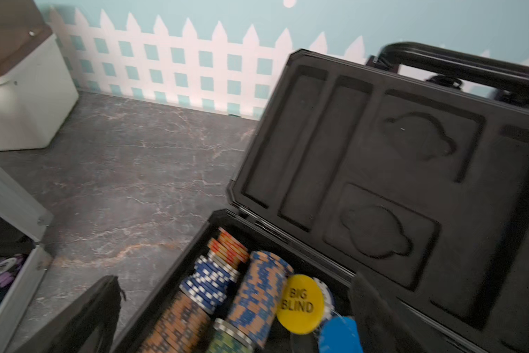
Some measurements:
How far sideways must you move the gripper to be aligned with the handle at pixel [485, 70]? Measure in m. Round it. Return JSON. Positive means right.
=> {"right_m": 0.22}
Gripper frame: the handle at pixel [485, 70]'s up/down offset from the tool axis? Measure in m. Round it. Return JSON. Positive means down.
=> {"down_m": -0.06}
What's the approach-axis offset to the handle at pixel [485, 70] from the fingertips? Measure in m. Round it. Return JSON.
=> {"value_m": 0.16}
